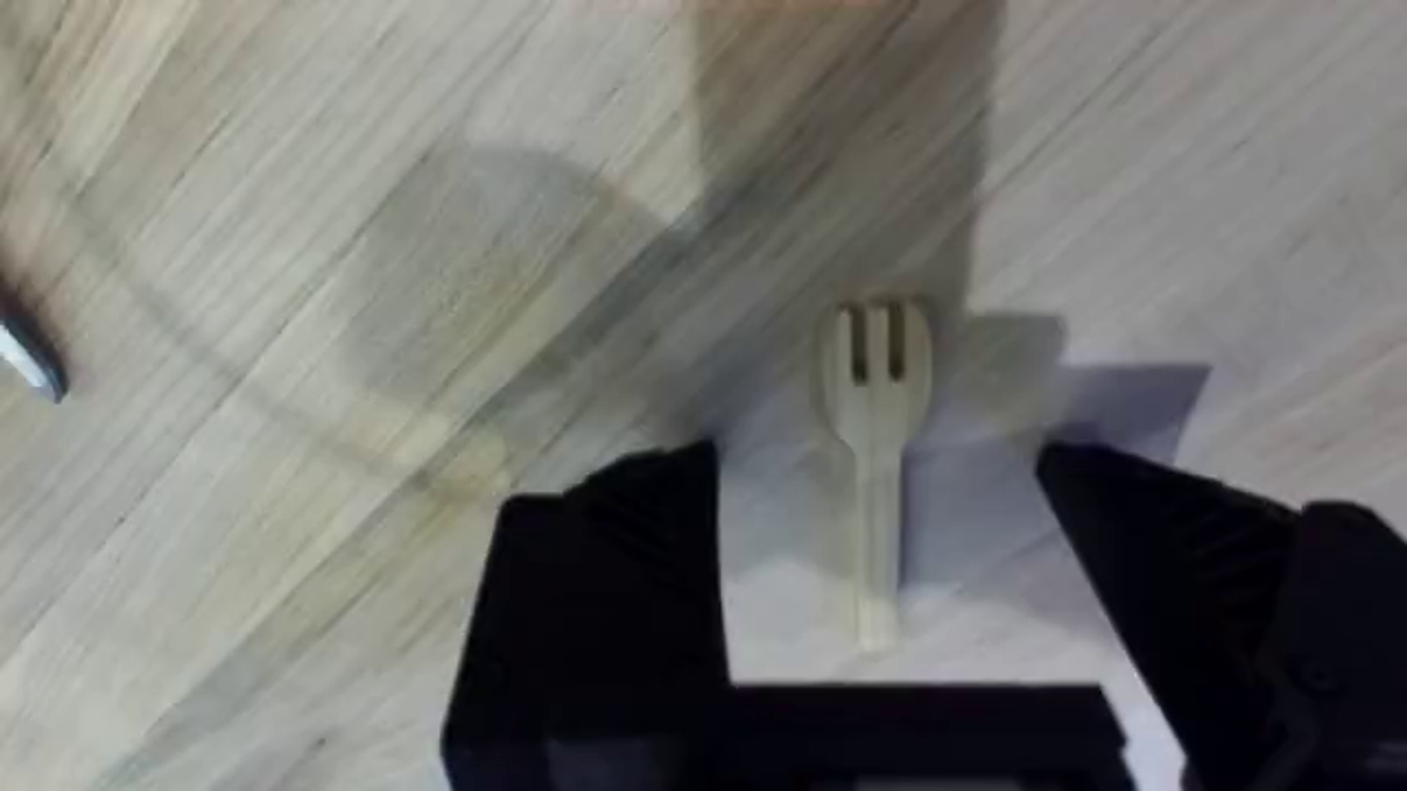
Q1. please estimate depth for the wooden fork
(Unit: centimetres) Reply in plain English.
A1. It's roughly 18.8 centimeters from the lens.

